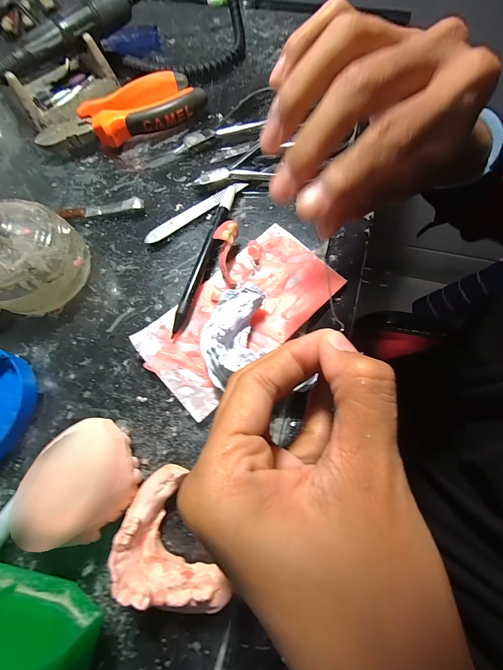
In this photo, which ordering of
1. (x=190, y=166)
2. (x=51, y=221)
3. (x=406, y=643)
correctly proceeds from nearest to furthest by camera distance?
(x=406, y=643), (x=51, y=221), (x=190, y=166)

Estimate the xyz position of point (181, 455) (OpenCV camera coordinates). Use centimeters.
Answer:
(-4.4, 7.6, 17.1)

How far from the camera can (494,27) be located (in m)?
0.486

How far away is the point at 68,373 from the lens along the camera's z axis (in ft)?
0.621

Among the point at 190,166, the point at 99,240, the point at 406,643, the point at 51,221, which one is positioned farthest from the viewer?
the point at 190,166

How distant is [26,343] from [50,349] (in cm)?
1.9

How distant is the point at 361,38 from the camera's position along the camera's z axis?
0.327 feet

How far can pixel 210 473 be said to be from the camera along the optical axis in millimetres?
75

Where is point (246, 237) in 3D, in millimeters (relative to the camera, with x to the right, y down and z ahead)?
(-4, -81, 224)

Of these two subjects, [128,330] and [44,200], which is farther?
[44,200]

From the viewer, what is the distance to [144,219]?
0.765 feet

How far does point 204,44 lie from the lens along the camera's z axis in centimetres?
32.0

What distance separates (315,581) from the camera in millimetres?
65

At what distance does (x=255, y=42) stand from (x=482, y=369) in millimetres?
437

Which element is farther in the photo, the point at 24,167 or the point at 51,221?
the point at 24,167

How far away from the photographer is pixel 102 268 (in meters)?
0.218

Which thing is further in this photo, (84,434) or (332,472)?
(84,434)

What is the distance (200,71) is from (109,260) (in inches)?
9.29

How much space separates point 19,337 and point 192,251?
14.4 centimetres

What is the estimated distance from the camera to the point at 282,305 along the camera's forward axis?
7.63 inches

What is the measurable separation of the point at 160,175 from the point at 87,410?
21.3cm

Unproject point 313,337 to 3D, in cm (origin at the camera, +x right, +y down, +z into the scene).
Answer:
(2.5, 0.1, 10.9)

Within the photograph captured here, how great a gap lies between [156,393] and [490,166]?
0.920 feet
